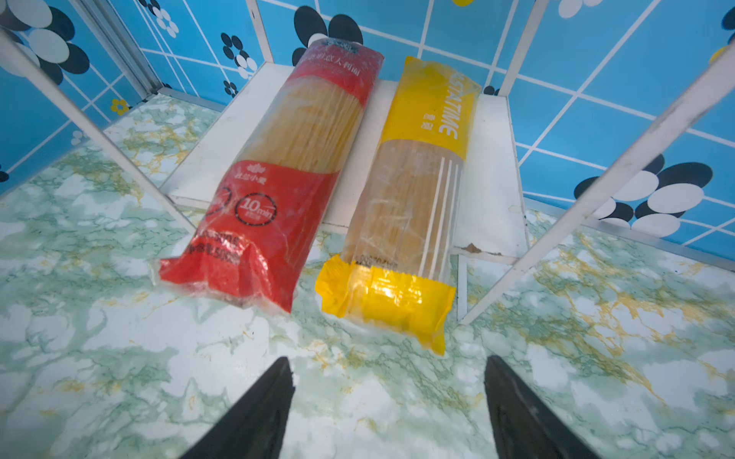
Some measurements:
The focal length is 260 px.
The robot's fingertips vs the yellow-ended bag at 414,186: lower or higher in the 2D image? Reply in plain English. In the 2D image, the robot's fingertips appear lower than the yellow-ended bag at 414,186.
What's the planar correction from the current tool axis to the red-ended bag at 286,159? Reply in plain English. The gripper should go 0.065 metres left and 0.046 metres up.
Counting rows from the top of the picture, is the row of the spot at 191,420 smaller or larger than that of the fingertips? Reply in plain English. The row number is larger for the spot at 191,420.
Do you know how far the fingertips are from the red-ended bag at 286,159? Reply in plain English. 0.135 metres in a straight line.
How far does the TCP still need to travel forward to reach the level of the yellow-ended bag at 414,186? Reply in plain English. About 0.091 metres.
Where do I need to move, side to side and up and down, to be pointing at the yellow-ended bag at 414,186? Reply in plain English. That's 0.018 metres right and 0.034 metres up.
